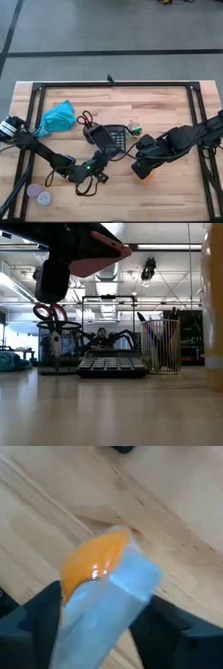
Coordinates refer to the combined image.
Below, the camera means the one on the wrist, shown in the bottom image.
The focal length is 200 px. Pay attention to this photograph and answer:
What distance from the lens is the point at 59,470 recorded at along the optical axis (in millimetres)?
309

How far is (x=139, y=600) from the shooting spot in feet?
0.29

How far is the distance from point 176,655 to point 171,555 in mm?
273

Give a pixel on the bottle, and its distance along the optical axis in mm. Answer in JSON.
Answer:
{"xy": [98, 578], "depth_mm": 93}

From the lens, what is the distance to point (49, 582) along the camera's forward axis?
35.5 cm

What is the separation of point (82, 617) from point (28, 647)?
0.04 metres

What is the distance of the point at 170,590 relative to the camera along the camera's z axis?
0.34m

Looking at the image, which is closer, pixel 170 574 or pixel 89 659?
pixel 89 659

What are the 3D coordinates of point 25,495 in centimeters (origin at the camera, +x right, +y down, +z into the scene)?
(-14.5, -10.6, 32.2)

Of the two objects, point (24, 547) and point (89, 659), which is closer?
point (89, 659)

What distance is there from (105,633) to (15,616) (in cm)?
4.5

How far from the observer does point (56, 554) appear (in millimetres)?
342

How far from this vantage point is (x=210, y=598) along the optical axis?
0.34m

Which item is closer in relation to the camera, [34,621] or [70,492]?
[34,621]

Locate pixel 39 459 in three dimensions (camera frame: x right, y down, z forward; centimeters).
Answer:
(-11.5, -15.7, 30.8)

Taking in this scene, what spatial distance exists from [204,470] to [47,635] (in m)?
0.30

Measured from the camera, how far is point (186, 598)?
341mm

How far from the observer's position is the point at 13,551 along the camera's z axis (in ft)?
1.14
